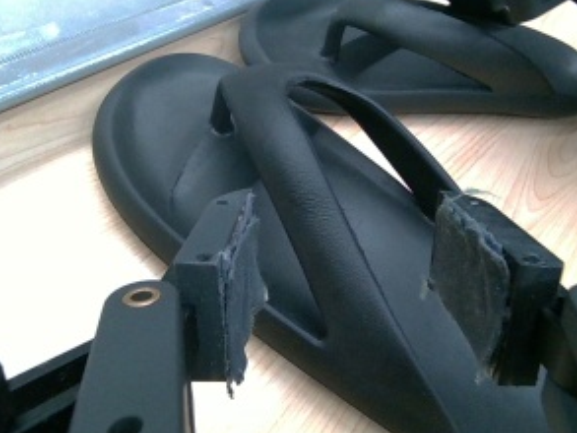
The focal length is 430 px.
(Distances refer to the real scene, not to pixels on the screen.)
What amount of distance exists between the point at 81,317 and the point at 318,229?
10.3cm

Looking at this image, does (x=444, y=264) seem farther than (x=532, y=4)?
No

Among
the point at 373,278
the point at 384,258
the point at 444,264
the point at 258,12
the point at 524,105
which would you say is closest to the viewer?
the point at 444,264

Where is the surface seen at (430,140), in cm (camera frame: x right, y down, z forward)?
(9.5, -5.0, 28.1)

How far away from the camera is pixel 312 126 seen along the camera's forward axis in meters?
0.23

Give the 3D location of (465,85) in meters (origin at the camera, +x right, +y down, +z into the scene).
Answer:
(0.124, -0.092, 0.294)

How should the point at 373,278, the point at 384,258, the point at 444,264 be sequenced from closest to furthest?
1. the point at 444,264
2. the point at 373,278
3. the point at 384,258

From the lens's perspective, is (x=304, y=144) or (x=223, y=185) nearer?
(x=304, y=144)

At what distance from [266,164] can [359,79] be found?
0.451 feet

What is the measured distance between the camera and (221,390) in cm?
17.3

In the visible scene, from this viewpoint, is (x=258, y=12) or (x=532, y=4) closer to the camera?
(x=532, y=4)

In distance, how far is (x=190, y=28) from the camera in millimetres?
278

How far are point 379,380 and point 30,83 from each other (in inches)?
8.74

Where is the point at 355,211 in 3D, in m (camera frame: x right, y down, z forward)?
(0.033, -0.002, 0.206)

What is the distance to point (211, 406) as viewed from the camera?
17.0 centimetres

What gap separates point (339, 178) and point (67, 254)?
129mm

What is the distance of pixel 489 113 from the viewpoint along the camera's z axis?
1.009ft

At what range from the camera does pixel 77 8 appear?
0.26 m

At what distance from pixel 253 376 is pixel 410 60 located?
0.23 metres

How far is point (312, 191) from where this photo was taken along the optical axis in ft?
0.54

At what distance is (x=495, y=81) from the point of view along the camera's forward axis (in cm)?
28.8

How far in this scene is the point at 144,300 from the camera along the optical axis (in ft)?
0.25
